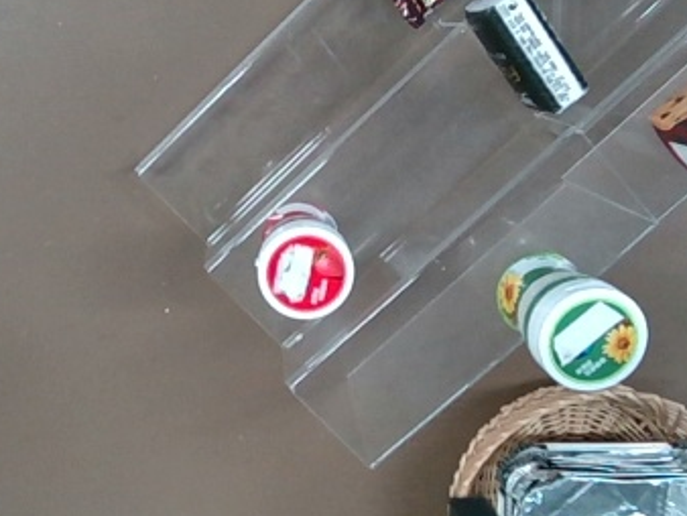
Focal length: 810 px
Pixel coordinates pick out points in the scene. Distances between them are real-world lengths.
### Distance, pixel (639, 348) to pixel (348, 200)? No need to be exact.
roughly 0.27 m

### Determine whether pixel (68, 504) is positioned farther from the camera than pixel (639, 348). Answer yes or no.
yes

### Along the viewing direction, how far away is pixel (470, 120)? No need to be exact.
roughly 0.60 m

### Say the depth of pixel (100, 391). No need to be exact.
roughly 0.63 m

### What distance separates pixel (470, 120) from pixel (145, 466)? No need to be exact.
roughly 0.37 m

